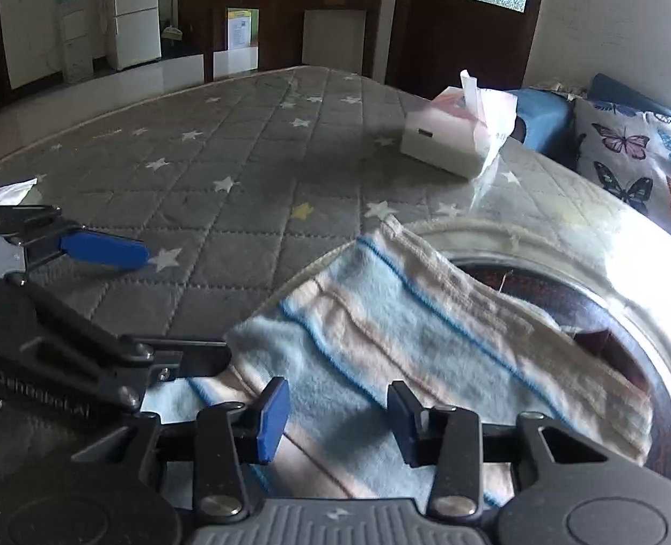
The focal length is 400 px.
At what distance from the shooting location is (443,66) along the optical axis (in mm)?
2040

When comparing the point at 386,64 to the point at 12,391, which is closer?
the point at 12,391

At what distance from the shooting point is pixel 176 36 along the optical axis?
3.614m

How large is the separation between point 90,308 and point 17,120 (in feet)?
12.281

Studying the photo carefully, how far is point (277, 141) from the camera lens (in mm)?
389

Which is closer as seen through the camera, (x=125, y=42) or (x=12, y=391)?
(x=12, y=391)

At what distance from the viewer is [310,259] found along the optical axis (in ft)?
0.841

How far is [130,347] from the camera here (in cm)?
12.7

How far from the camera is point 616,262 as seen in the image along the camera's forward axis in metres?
0.292

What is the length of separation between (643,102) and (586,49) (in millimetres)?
375

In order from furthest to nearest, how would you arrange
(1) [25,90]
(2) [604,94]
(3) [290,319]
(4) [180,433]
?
(1) [25,90], (2) [604,94], (3) [290,319], (4) [180,433]

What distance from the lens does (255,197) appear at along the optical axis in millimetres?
308

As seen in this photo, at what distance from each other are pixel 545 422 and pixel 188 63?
415.2cm

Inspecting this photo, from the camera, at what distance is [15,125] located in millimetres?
2471

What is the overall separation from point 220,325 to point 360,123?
0.323 metres

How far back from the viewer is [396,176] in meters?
0.350

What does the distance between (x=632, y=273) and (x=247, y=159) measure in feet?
1.203

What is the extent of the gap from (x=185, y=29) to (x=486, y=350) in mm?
4743

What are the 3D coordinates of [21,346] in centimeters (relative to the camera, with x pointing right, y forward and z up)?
(-9.8, 9.4, -2.2)

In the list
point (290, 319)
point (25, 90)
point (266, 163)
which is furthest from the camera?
point (25, 90)

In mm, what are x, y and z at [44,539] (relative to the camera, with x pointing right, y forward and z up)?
(-44, 37, -39)

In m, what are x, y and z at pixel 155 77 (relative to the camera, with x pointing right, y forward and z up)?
(-1.637, 3.085, 1.809)

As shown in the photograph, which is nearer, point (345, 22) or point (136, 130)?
point (136, 130)
